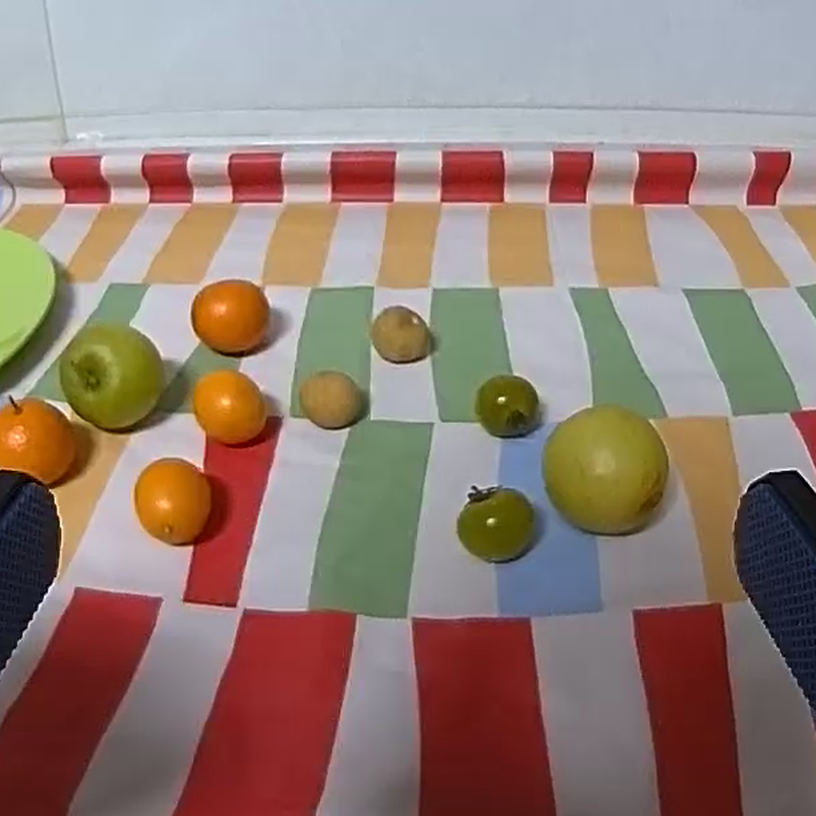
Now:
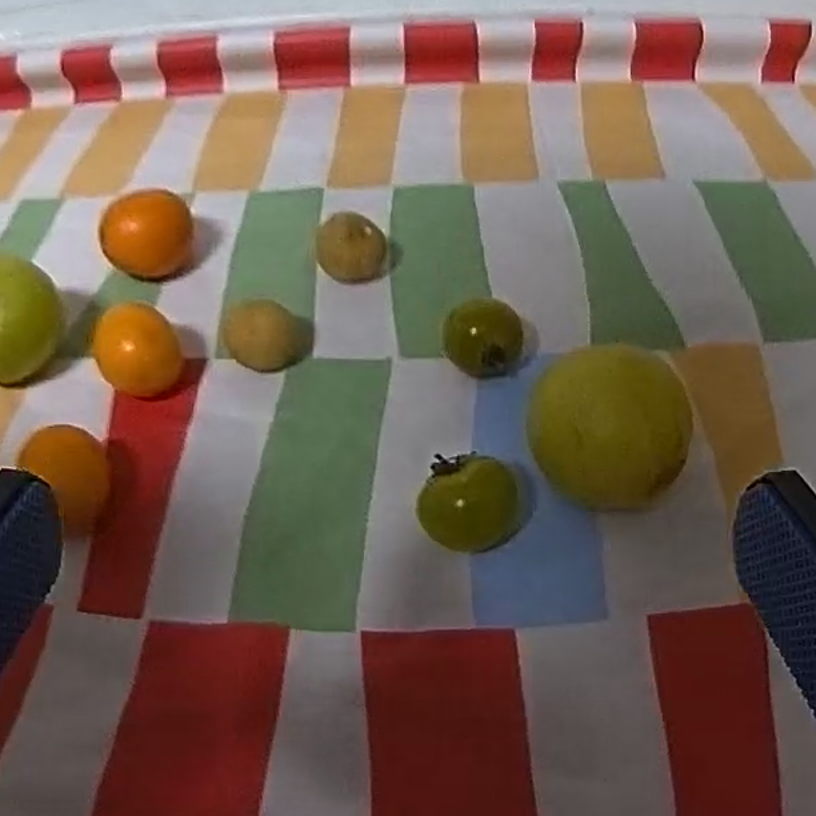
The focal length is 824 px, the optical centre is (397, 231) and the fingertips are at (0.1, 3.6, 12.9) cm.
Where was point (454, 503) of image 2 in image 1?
[485, 521]
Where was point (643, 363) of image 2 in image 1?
[636, 419]
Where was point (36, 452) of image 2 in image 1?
[155, 480]
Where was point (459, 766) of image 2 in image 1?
[487, 717]
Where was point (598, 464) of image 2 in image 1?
[597, 493]
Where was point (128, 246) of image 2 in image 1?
[217, 324]
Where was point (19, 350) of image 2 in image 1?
[131, 401]
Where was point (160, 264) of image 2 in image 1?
[242, 341]
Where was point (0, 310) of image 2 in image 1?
[117, 367]
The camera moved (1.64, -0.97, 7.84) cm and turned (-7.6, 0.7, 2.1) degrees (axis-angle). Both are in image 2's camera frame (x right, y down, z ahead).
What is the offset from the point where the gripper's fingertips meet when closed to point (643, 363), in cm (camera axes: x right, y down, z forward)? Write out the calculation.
Match in image 1: (636, 419)
Lens distortion: too large to triangulate
Depth by eye: about 22.9 cm
Right of the camera: about 7.1 cm
Down from the camera: about 3.8 cm
From the fingertips = (right, down, depth) - fingertips = (7.1, 3.8, 22.9) - (0.1, 3.6, 12.9) = (7.0, 0.2, 10.0) cm
Between the fingers? no
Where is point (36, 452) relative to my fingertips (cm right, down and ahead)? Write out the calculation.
Match in image 1: (155, 480)
Lens distortion: too large to triangulate
Depth by eye: about 23.2 cm
Right of the camera: about -11.2 cm
Down from the camera: about 6.9 cm
From the fingertips = (right, down, depth) - fingertips = (-11.2, 6.9, 23.2) - (0.1, 3.6, 12.9) = (-11.3, 3.3, 10.3) cm
Between the fingers? no
